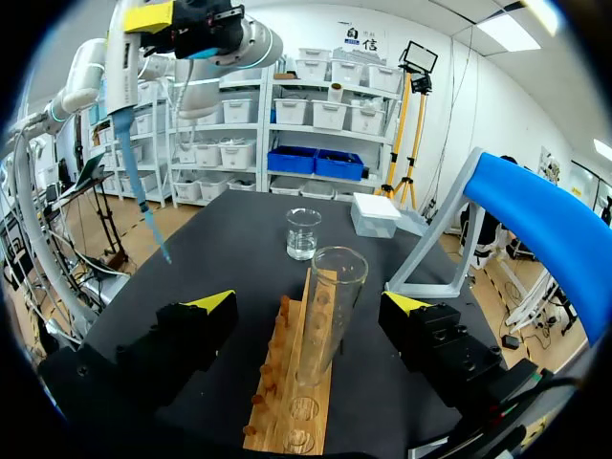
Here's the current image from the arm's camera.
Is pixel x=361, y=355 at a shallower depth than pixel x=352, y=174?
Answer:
yes
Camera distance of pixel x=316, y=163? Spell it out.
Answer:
one hundred sixty-seven centimetres
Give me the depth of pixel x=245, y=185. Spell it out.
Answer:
one hundred eighty-nine centimetres
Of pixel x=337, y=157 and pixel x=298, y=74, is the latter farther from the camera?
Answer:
no
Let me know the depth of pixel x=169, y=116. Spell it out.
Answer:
one hundred fifty-nine centimetres
